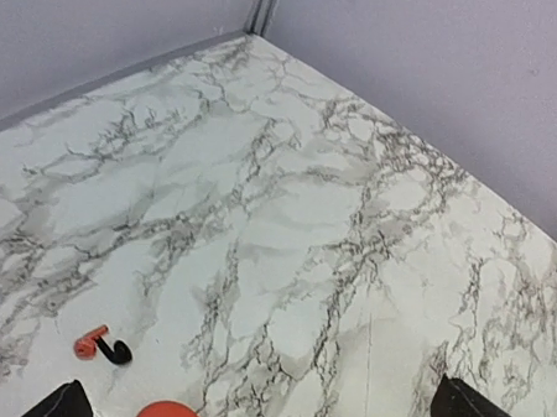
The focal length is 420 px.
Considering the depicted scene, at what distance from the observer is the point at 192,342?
30.8 cm

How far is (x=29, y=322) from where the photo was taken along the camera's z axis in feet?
0.896

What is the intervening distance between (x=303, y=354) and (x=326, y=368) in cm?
2.2

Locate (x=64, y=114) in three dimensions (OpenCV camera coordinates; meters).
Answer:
(-0.243, -0.106, 0.426)

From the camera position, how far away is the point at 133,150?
421 mm

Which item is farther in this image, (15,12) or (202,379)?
(15,12)

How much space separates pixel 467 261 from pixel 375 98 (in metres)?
0.338

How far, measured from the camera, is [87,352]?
0.269 m

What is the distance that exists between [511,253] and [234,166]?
0.372 metres

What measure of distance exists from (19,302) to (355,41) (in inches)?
23.93

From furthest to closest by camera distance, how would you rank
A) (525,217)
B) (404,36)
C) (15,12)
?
(404,36) → (525,217) → (15,12)

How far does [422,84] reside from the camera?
0.619 meters

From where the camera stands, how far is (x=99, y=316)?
297 mm

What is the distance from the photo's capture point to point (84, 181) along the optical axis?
0.376m

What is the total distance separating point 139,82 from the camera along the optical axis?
1.650ft

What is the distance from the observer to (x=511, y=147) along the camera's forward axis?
58.0cm

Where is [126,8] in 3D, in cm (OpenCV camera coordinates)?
(-19.2, -25.5, 46.6)

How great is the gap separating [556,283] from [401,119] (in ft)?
1.183

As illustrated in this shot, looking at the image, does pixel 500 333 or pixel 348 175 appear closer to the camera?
pixel 500 333

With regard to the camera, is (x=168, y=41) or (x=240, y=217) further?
(x=168, y=41)

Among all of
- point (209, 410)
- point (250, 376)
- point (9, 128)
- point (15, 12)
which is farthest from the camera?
point (9, 128)

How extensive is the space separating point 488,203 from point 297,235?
317mm

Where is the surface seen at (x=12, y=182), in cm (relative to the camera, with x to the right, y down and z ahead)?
(-25.6, -2.3, 34.8)
